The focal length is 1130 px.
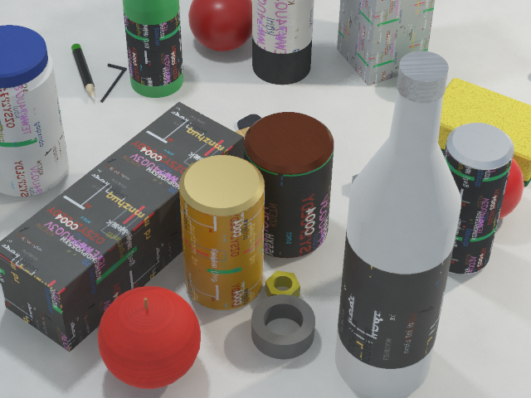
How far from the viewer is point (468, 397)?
2.900 ft

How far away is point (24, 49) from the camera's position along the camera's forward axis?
3.117 feet

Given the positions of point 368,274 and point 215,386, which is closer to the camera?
point 368,274

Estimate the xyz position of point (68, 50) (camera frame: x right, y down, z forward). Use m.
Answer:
(-0.205, -0.154, 1.178)

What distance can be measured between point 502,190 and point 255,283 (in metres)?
0.213

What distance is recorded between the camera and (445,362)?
35.70 inches

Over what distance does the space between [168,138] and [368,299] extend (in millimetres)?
263

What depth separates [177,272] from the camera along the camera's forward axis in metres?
0.970

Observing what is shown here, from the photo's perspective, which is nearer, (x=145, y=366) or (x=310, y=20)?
(x=145, y=366)

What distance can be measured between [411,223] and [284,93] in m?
0.416

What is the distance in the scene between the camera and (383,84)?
3.758 ft

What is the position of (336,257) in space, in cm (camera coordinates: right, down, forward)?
(6.1, 5.1, 98.4)

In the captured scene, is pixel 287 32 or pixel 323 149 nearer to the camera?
pixel 323 149

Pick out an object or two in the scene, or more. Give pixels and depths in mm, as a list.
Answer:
- nut [282,281]: 956 mm
- can [479,190]: 892 mm

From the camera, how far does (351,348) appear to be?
858 mm

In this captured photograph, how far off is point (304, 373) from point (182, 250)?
0.164 meters

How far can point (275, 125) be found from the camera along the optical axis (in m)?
0.937

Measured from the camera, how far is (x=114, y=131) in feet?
3.586
